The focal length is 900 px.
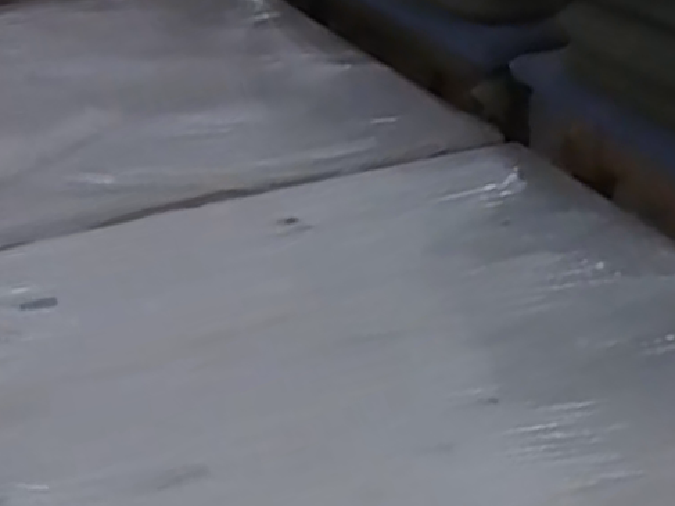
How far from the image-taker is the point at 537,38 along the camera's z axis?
4.945 ft

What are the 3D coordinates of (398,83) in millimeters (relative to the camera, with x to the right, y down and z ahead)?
(123, -342, 1812)

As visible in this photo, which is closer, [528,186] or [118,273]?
[118,273]

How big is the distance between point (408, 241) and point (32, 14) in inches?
63.75

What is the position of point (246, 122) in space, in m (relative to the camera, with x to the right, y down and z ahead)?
(-0.172, -0.245, 1.675)

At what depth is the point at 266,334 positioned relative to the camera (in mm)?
1105

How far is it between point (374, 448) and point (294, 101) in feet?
3.125

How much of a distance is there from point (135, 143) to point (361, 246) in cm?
54.7

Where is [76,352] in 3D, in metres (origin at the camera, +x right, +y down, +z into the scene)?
(-0.310, 0.118, 1.072)

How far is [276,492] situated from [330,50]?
54.39 inches

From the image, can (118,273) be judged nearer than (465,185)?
Yes

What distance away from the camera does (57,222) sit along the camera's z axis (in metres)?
1.377

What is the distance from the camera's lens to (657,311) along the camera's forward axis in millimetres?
1120

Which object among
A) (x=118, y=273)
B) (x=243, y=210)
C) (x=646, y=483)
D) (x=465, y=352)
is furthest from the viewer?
(x=243, y=210)

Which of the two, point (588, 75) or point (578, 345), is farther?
point (588, 75)

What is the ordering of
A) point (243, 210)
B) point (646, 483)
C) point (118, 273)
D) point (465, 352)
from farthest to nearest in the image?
point (243, 210)
point (118, 273)
point (465, 352)
point (646, 483)

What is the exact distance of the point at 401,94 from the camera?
5.711ft

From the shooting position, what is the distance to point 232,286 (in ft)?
3.879

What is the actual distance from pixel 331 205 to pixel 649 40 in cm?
54.5

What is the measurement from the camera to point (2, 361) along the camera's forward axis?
1074mm

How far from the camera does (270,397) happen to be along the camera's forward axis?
1.019 metres

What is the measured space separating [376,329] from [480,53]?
67.1 cm

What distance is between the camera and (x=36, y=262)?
4.174ft
